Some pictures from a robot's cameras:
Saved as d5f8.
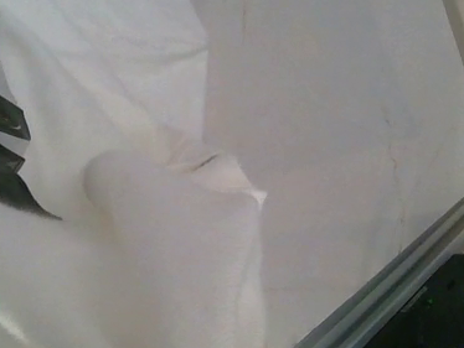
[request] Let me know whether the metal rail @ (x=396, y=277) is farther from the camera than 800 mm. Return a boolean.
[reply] false
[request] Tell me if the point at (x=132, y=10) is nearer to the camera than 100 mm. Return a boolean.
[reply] false
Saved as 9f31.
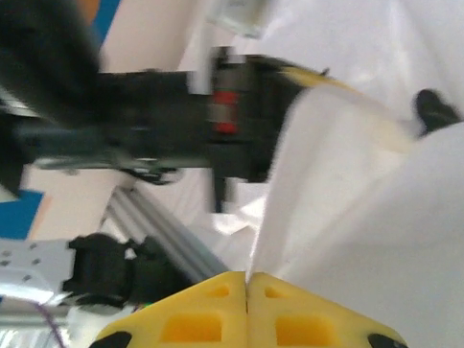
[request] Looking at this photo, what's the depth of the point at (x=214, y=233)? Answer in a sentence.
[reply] The point at (x=214, y=233) has a depth from the camera of 491 mm.
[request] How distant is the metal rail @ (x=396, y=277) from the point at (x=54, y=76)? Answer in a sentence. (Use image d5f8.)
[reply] distance from the point at (x=54, y=76) to the metal rail @ (x=396, y=277) is roughly 325 mm
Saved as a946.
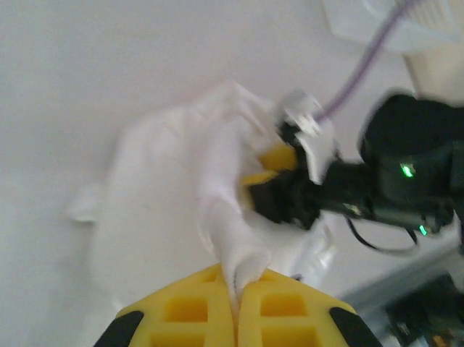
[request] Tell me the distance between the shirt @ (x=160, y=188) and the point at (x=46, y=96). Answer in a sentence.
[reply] A string stretched from the shirt @ (x=160, y=188) to the point at (x=46, y=96) would measure 157 mm.
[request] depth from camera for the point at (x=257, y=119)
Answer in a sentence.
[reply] The z-distance from the camera to the point at (x=257, y=119) is 410 mm.
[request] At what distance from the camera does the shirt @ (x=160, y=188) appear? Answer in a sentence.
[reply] In camera coordinates, the shirt @ (x=160, y=188) has a depth of 337 mm.
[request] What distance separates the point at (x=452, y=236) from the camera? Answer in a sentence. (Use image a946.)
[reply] The distance from the camera to the point at (x=452, y=236) is 596 mm.
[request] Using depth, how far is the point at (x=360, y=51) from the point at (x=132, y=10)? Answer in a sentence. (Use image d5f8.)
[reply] As the crow flies, the point at (x=360, y=51) to the point at (x=132, y=10) is 229 mm.
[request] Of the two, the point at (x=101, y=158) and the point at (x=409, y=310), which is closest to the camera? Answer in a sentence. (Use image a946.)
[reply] Of the point at (x=101, y=158) and the point at (x=409, y=310), the camera is closer to the point at (x=101, y=158).
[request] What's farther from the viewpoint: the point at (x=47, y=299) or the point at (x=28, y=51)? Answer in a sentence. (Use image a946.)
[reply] Of the point at (x=47, y=299) and the point at (x=28, y=51), the more distant from the viewpoint is the point at (x=28, y=51).
